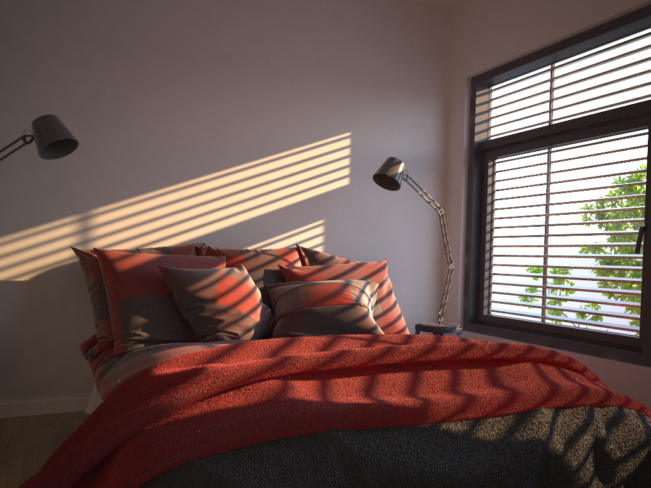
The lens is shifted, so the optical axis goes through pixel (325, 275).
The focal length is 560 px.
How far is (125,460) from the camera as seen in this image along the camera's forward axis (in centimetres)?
149

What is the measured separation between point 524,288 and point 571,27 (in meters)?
1.69

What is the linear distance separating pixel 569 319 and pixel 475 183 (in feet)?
4.14

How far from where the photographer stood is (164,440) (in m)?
1.50

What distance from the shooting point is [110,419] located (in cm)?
184

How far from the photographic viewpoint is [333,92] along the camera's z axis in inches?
158

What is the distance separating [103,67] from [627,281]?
3.33 meters

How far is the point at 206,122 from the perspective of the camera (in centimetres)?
363

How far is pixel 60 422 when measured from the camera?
3.13 metres

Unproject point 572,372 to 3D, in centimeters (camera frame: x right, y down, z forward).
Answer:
(100, 40, 228)

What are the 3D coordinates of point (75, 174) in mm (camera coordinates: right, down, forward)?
(-1471, -591, 3310)

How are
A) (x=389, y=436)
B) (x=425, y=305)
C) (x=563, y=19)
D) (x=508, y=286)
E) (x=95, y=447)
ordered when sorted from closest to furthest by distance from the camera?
(x=95, y=447), (x=389, y=436), (x=563, y=19), (x=508, y=286), (x=425, y=305)

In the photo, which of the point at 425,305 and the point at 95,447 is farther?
the point at 425,305

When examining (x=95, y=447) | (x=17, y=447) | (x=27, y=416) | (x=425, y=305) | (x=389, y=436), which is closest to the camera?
(x=95, y=447)

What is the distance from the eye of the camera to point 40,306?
3259 mm

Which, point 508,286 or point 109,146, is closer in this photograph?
point 109,146

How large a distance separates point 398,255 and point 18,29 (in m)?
2.84

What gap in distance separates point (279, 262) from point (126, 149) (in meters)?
1.15

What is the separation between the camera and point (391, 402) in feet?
5.71

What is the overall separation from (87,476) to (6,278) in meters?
2.01

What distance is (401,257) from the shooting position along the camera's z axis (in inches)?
170

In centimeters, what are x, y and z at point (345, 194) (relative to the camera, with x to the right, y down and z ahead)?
(15, -59, 409)

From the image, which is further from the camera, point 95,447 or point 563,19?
point 563,19
